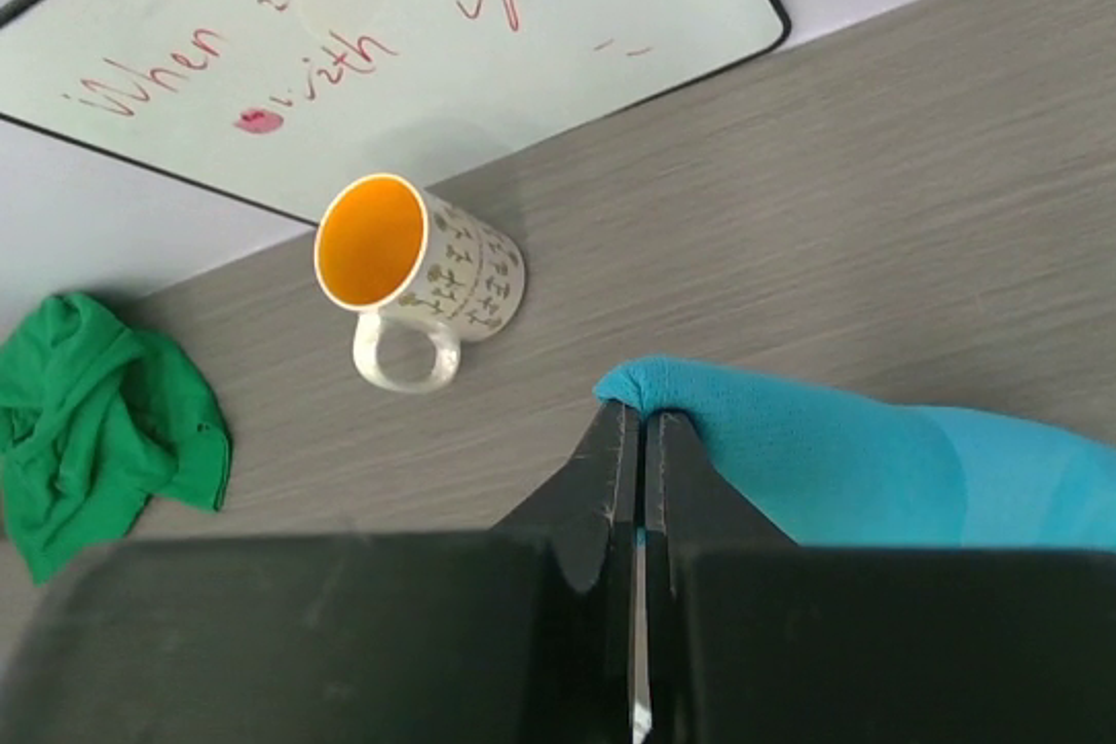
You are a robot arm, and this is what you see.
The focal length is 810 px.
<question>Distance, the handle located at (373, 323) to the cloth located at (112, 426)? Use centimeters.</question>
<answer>32.2 cm</answer>
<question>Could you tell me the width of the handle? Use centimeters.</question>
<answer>4.8 cm</answer>
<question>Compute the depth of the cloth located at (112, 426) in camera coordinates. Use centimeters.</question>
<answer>64.5 cm</answer>
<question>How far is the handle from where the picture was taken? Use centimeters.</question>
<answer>48.9 cm</answer>
